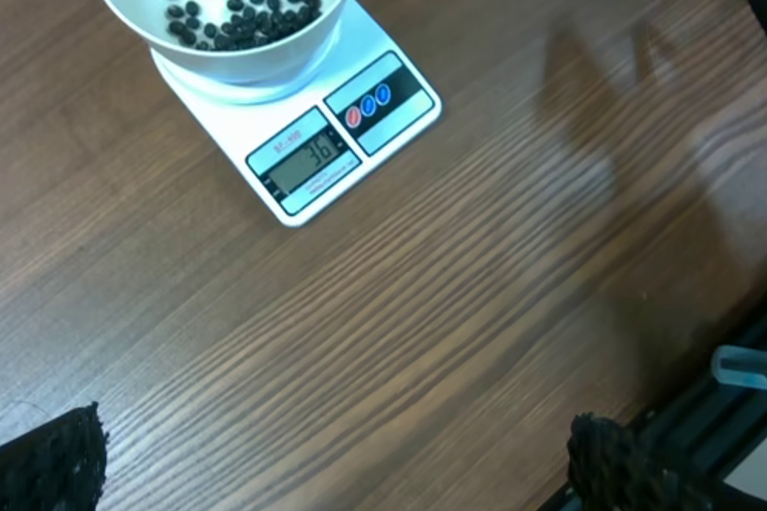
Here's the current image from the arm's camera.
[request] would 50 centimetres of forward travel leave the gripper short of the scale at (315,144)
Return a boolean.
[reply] false
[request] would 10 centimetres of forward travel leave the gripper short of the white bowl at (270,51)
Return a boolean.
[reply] true
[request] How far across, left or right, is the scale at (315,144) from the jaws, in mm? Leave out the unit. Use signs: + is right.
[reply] -24
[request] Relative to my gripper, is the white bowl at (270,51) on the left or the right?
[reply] left
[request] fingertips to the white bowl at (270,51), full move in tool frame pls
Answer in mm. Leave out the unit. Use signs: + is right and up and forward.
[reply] [-45, 54, 241]
